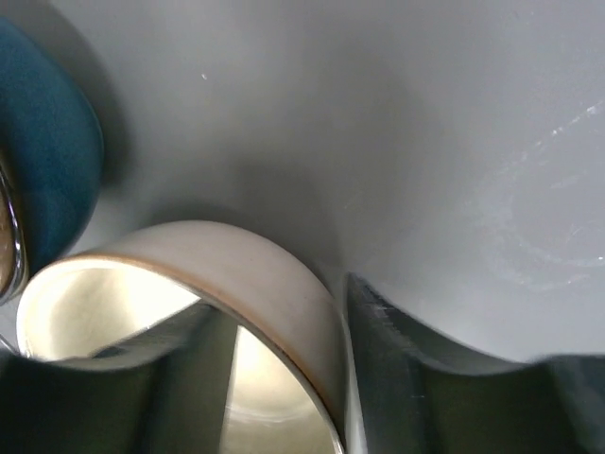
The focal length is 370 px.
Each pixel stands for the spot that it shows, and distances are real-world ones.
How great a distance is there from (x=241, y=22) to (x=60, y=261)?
0.104 m

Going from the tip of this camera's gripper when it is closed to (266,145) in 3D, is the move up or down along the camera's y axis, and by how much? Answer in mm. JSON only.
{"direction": "up", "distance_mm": 54}

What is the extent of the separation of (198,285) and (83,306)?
0.085 meters

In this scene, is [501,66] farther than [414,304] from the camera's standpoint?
No

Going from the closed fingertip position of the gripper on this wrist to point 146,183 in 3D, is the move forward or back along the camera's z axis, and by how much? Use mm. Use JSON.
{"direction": "forward", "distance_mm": 26}

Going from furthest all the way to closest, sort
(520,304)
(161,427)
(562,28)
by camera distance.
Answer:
1. (520,304)
2. (562,28)
3. (161,427)

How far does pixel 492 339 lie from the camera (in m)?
0.147

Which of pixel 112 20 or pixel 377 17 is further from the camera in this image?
pixel 112 20

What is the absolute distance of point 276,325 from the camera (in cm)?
11.4

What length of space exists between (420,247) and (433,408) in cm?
9.3

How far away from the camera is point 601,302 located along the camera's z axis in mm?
127

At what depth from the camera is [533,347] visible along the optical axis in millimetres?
142

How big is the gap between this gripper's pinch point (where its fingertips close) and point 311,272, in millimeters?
14

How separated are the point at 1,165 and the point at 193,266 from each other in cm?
6.1

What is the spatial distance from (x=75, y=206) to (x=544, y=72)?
0.158 m

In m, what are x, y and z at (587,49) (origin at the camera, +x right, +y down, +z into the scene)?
(0.079, -0.050, 0.102)

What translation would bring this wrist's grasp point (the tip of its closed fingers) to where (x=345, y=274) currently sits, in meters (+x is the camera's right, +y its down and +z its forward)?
(0.022, -0.001, 0.009)

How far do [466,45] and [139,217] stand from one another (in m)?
0.159

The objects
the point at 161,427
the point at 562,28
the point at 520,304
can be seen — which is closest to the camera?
the point at 161,427

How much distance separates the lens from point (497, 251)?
13.2 cm

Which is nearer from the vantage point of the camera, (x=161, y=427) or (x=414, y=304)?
(x=161, y=427)

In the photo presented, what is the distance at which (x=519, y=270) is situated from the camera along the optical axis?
132 millimetres

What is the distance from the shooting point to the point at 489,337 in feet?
0.481

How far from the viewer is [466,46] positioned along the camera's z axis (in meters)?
0.111

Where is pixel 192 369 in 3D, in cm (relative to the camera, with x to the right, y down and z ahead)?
(-2.4, 3.0, 7.9)

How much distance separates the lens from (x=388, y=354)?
0.266 ft

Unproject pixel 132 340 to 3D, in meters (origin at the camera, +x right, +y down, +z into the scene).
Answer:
(-0.038, 0.025, 0.082)
